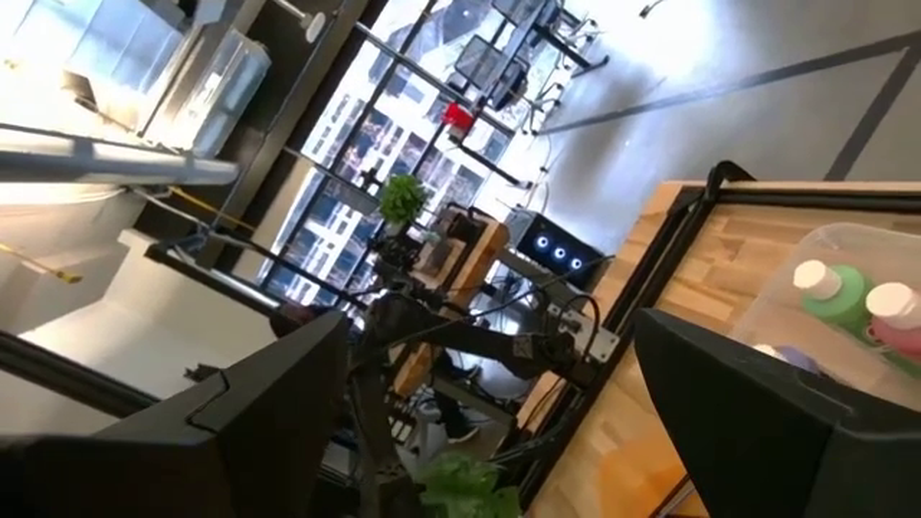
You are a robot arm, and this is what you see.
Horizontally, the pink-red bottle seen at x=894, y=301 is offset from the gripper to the right.
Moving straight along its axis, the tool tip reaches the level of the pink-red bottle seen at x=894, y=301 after 199 mm.
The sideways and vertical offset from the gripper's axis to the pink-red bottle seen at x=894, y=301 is 296 mm right and 89 mm down.
